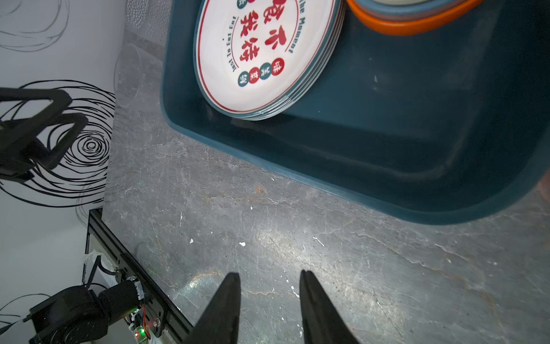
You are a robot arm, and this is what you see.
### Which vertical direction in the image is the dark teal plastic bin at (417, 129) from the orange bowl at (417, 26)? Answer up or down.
down

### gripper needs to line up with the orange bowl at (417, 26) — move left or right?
right

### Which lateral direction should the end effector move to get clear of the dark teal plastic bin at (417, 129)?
left

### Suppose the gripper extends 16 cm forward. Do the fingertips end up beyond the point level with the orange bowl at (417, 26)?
yes

